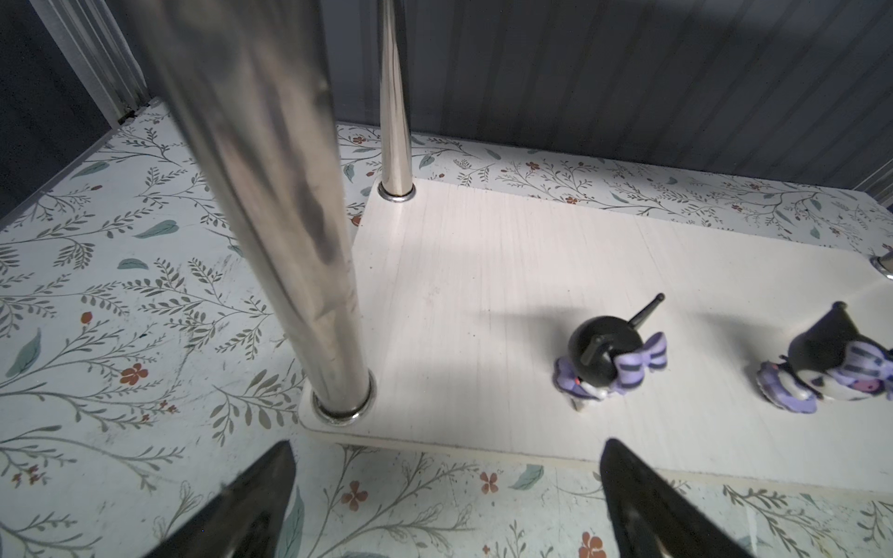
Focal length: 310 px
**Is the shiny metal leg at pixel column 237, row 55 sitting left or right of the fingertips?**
left

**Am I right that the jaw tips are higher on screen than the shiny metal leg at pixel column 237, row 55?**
no

